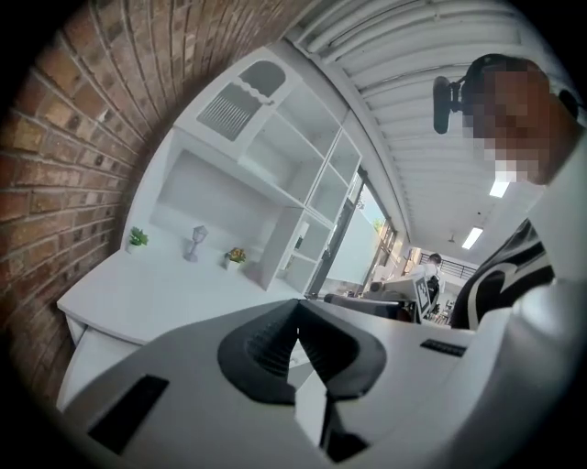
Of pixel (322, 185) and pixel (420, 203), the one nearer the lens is pixel (322, 185).
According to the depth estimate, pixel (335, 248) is 1.93 metres from the camera.
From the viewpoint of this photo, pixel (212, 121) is 0.40 metres away.
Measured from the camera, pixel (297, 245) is 1.12 metres away.
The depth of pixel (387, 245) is 3.20 metres.
